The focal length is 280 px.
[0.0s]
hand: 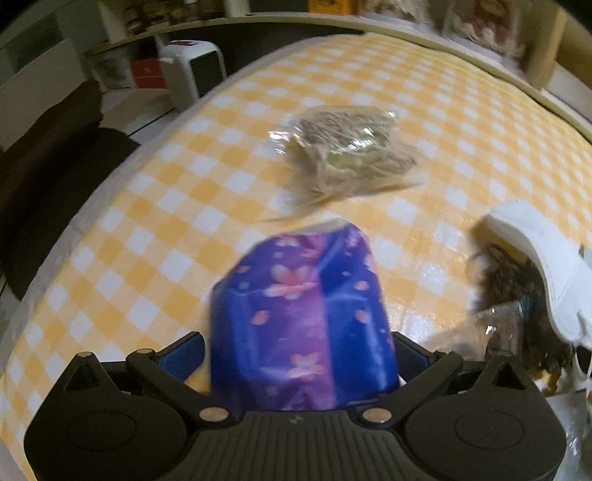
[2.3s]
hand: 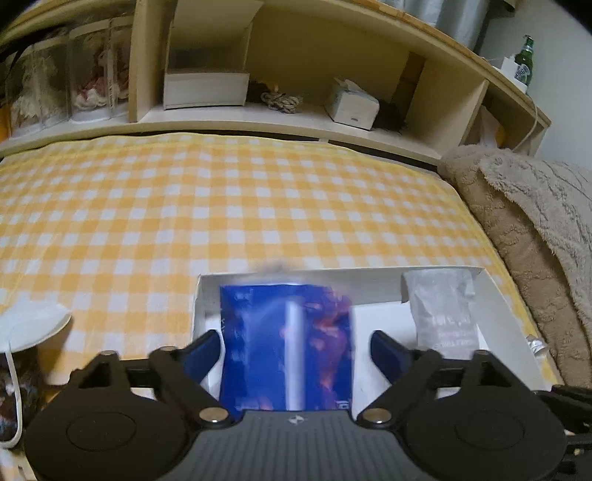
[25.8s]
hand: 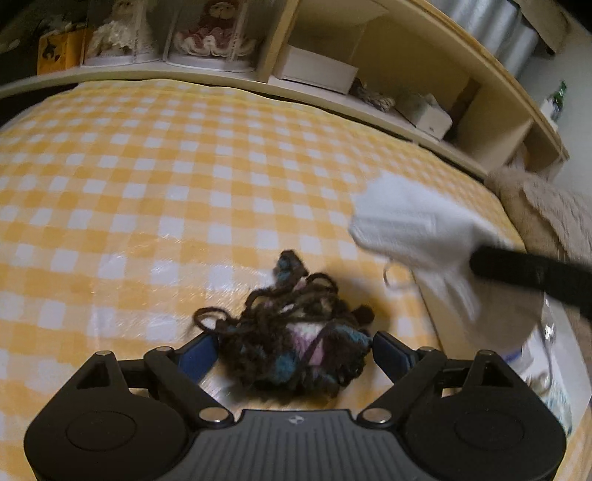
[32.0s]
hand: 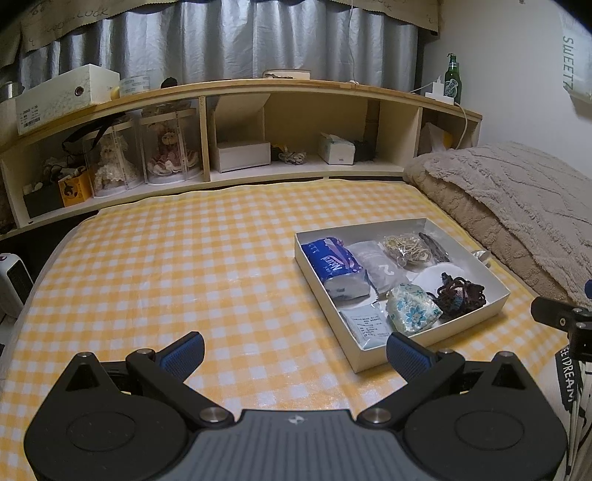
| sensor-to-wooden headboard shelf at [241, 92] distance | 61cm |
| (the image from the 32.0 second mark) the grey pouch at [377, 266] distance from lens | 47cm |
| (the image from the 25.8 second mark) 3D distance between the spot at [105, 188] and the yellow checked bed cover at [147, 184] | 4cm |
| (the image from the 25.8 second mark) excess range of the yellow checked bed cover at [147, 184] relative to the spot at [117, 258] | 5cm |
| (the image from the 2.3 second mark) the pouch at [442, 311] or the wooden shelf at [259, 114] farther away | The wooden shelf |
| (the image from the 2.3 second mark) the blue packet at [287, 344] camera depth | 11cm |
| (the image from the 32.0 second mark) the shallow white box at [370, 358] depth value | 31cm |
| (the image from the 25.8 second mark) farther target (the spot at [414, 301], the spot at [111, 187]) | The spot at [414, 301] |
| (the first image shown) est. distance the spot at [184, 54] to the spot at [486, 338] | 68cm |
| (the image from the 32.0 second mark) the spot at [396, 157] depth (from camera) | 94cm |
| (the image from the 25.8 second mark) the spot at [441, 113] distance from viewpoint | 55cm |
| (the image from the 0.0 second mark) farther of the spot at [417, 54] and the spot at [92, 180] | The spot at [92, 180] |
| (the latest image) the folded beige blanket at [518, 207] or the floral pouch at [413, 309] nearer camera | The floral pouch |
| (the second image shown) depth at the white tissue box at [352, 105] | 51cm |
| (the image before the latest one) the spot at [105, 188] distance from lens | 19cm |
